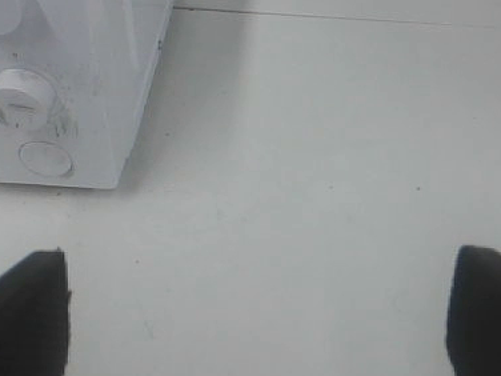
[request] Could you tell me the width of the round button at [44, 159]? Roughly is fine. Use a full sentence.
[reply] The breadth of the round button at [44, 159] is about 4cm.
